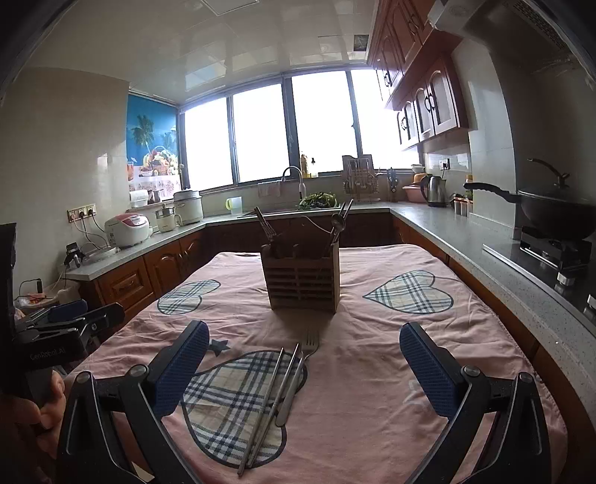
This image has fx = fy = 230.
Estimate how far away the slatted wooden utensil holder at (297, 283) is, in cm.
47.6
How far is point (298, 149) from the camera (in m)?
2.174
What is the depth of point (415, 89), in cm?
112.7
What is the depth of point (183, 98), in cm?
198.5
